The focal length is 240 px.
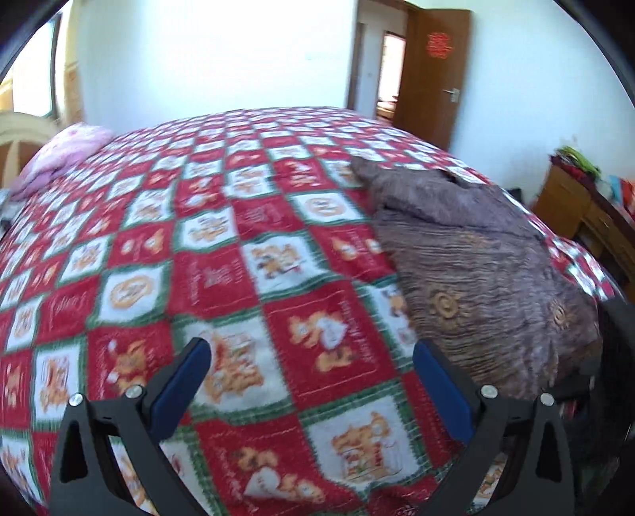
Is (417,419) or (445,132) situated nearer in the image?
(417,419)

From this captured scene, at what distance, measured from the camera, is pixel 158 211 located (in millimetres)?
314

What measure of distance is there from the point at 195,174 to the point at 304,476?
0.498 m

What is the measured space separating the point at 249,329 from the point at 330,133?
27.42 inches

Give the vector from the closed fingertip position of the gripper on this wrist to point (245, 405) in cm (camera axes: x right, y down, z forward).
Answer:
(-4.5, 5.9, 1.6)

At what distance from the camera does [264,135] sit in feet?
1.999

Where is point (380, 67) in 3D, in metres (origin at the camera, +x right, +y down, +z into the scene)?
(1.235, -3.597, 3.043)

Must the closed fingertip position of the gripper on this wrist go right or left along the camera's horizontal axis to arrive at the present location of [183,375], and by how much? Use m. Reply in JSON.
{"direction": "left", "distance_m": 0.048}

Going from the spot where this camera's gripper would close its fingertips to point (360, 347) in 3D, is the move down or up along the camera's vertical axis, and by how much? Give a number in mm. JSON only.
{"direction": "down", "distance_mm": 27}

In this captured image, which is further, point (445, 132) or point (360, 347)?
point (445, 132)

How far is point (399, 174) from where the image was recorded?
17.07 inches

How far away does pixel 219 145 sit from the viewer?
55.7 centimetres

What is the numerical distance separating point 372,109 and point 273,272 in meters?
4.653

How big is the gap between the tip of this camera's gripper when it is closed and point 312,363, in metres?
0.057

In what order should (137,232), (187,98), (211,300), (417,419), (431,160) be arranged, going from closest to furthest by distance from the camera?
(417,419) → (211,300) → (137,232) → (431,160) → (187,98)

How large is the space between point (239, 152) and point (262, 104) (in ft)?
6.095

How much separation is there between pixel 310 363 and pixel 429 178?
476 millimetres

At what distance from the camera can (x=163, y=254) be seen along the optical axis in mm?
245

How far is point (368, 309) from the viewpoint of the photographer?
8.24 inches

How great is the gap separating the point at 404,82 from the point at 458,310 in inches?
121.54

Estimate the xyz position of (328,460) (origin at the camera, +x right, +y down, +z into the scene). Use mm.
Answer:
(12, 130, 129)

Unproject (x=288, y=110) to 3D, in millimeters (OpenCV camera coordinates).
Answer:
(-119, -858, 1094)

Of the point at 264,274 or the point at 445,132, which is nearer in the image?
the point at 264,274

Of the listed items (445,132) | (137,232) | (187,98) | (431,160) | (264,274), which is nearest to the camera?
(264,274)

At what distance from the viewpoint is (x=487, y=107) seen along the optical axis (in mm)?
1380

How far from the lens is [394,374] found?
17.4 centimetres

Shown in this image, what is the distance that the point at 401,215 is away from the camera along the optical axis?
32.0cm
